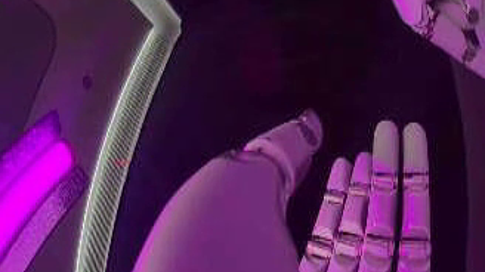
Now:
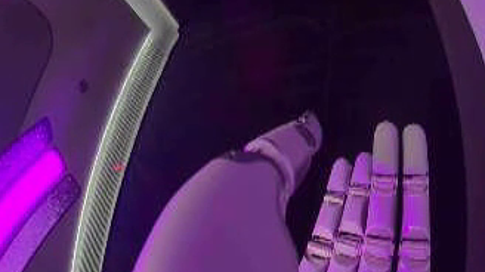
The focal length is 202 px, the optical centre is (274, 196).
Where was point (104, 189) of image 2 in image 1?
[108, 185]
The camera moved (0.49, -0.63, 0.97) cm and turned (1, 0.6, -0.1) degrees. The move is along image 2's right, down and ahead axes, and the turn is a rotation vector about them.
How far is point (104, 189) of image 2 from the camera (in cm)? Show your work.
Match in image 1: (108, 185)
Lens distortion: too large to triangulate
Depth by eye ≈ 85.1 cm
